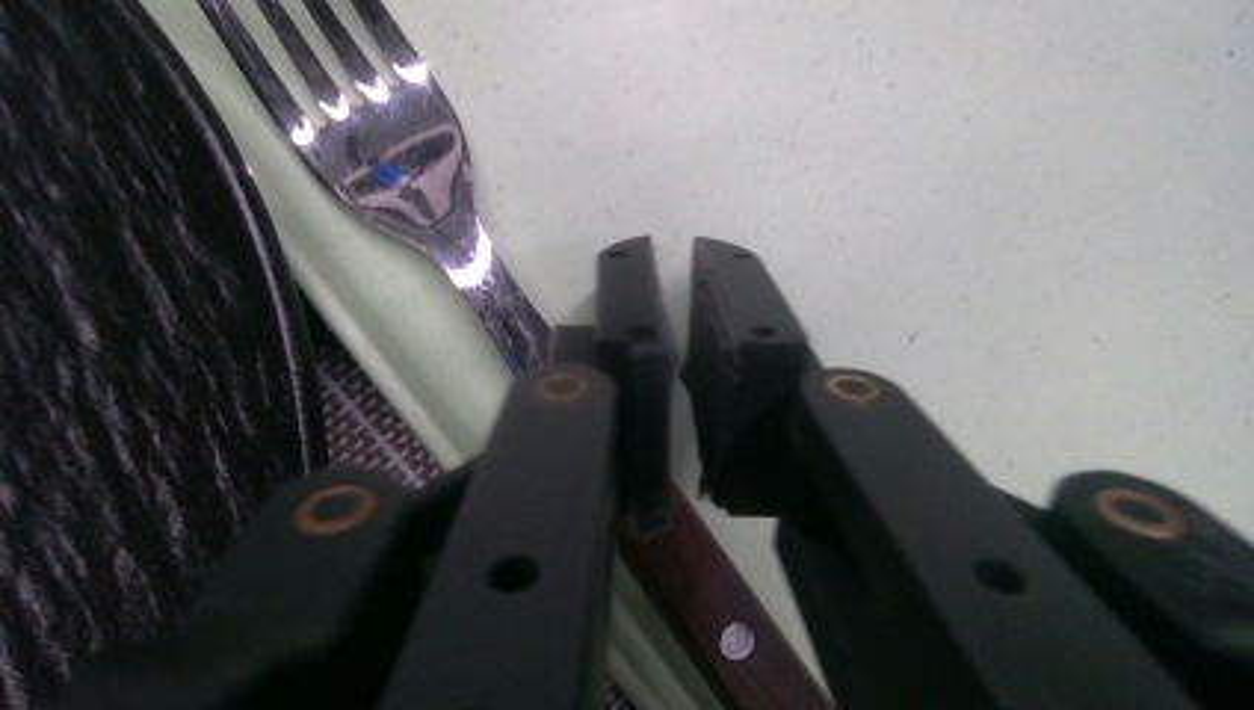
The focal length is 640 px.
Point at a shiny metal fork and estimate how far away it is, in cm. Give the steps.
Position in the image: (380, 140)
Edges: (343, 200), (456, 124)
Size in pixels = √((456 − 343)² + (200 − 124)²) = 136 px
Physical size ≈ 2.2 cm
Depth = focal length × physical size ÷ size in pixels = 640 × 2.2 ÷ 136 = 10.4 cm
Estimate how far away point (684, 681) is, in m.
0.106
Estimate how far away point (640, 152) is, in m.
0.111
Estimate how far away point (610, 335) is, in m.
0.081
